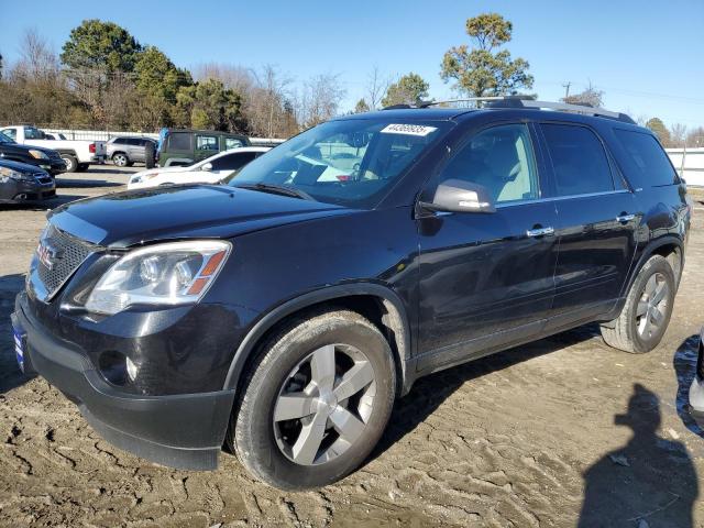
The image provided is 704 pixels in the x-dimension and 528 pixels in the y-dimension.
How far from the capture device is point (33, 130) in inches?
979

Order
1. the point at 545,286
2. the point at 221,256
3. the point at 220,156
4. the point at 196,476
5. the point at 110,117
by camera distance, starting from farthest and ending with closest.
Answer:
the point at 110,117 → the point at 220,156 → the point at 545,286 → the point at 196,476 → the point at 221,256

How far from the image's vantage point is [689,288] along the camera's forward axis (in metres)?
7.33

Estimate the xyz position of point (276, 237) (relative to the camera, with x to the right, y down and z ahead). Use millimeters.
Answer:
(-321, -115, 2451)

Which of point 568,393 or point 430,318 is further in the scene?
point 568,393

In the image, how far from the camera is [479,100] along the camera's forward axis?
4297 millimetres

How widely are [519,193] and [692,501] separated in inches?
73.6

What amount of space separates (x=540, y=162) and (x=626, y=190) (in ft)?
3.35

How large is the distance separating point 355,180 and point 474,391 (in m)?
1.73

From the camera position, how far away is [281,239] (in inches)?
96.7

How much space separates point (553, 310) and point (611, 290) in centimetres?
75

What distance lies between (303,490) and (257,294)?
100cm

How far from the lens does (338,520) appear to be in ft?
8.33

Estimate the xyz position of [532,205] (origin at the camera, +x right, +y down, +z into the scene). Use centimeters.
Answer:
(111, -36, 352)

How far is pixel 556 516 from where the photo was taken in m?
2.65

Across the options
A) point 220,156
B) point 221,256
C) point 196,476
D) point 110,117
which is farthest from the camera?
point 110,117

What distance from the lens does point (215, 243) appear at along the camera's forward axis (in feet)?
7.61

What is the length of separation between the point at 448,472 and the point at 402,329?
786mm

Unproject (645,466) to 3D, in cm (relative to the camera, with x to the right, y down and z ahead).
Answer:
(158, 110, 311)

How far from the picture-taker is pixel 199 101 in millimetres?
43938

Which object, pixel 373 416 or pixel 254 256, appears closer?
pixel 254 256

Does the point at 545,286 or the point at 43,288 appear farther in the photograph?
the point at 545,286

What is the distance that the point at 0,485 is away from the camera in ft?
8.55
